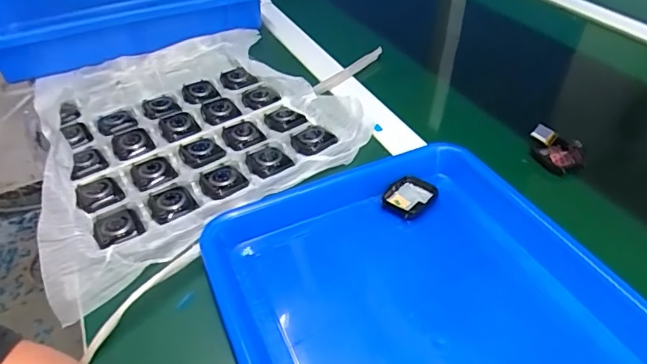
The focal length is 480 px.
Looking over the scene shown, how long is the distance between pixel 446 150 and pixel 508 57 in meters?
0.903

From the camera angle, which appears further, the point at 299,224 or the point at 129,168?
the point at 129,168

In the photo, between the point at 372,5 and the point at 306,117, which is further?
the point at 372,5

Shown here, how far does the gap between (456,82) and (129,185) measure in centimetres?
95.4

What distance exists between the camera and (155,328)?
35.0 centimetres

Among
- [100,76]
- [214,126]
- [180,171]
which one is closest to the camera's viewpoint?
[180,171]

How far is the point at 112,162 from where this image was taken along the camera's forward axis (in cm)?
47.9

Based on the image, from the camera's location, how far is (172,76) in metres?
0.630

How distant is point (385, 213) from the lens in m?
0.408

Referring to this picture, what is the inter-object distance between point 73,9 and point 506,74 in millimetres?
1019

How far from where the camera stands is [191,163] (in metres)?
0.471

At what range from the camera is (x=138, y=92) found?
0.582 metres

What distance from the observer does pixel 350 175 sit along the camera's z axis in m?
0.417

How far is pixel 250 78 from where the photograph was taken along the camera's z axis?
58.4cm

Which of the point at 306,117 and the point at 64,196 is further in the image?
the point at 306,117

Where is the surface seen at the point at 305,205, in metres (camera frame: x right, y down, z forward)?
(-0.016, 0.020, 0.405)

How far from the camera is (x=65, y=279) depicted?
368 millimetres

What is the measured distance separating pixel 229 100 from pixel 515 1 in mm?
783

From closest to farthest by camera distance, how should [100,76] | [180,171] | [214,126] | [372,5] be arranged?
[180,171], [214,126], [100,76], [372,5]

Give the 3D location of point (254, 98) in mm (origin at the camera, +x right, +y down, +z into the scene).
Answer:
(-79, -96, 549)

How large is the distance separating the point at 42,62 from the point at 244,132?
0.984ft

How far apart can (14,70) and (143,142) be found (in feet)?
0.821

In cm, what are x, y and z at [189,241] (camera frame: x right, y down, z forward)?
(-11.1, 5.0, 39.5)
